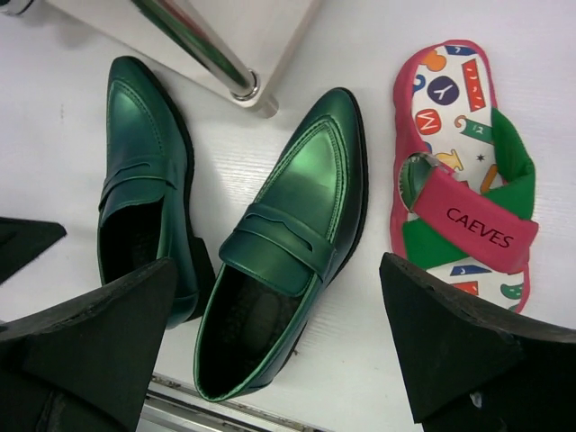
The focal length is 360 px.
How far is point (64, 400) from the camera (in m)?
0.076
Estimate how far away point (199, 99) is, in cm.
41.1
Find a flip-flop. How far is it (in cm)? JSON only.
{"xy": [466, 193], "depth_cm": 25.0}
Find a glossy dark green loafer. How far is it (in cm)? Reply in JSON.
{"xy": [294, 238], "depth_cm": 30.0}
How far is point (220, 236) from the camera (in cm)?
39.9
